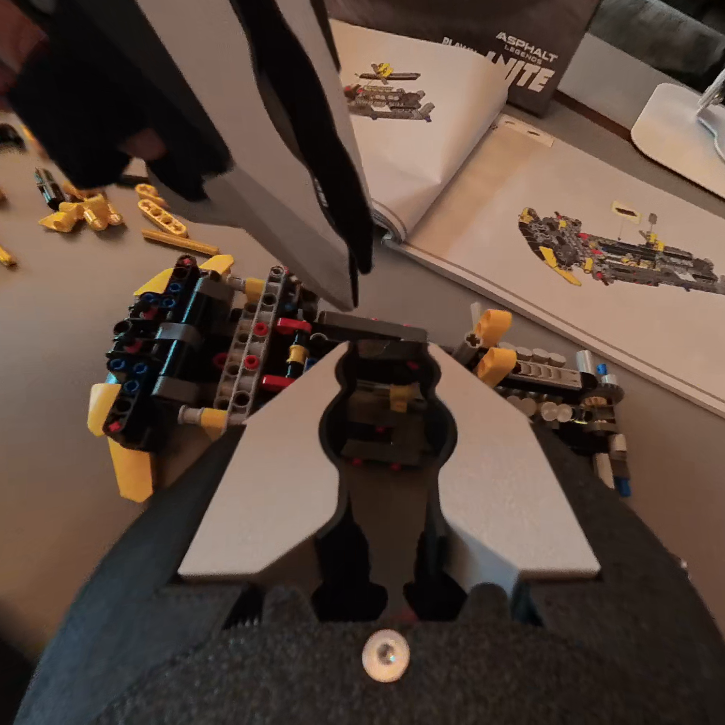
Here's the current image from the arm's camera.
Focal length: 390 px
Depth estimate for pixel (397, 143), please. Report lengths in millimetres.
Approximately 270 millimetres.
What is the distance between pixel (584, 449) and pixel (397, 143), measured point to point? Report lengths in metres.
That's roughly 0.225 metres.
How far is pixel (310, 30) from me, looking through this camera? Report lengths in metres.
Depth: 0.128 metres.
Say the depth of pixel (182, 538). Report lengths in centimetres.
It's about 6.9 centimetres away.
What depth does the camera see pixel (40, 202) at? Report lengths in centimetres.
22.4 centimetres, roughly.
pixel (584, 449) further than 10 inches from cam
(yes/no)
no
